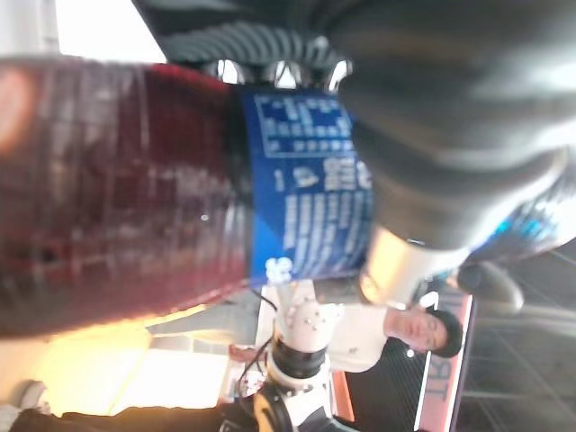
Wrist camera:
> does the camera sit more than 1.4 inches from point (261, 26)
a. No b. Yes
b
> Point (225, 92) is how far from point (325, 368)?
a. 2.9 inches b. 12.9 inches c. 6.1 inches
b
> Tell me the distance from the camera to point (157, 98).
a. 2.7 inches b. 4.6 inches
a
